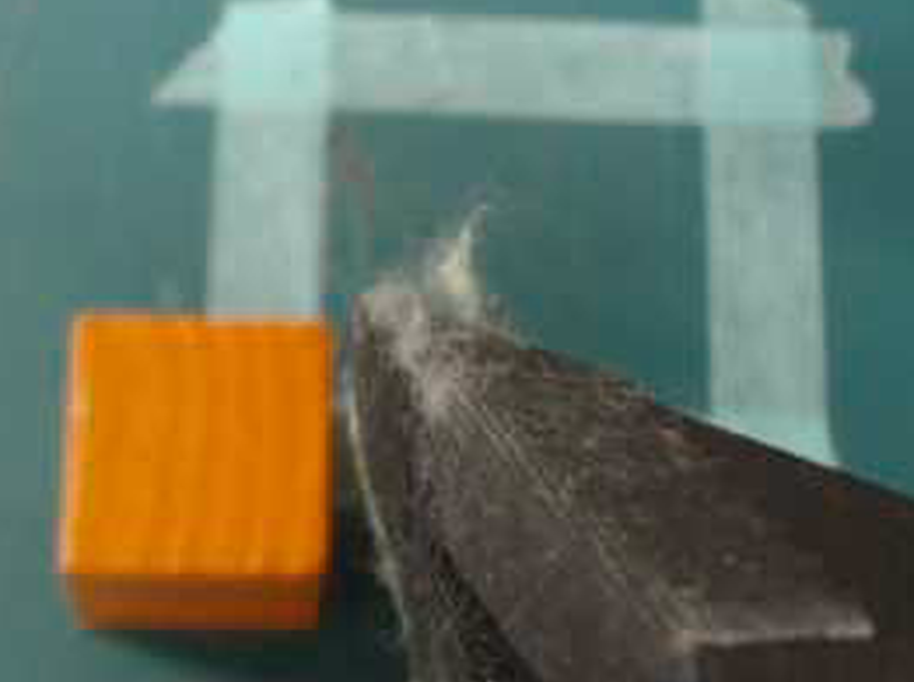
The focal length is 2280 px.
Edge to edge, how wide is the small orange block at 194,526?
approximately 1.0 inches

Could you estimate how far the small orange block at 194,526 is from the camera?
approximately 8.3 inches

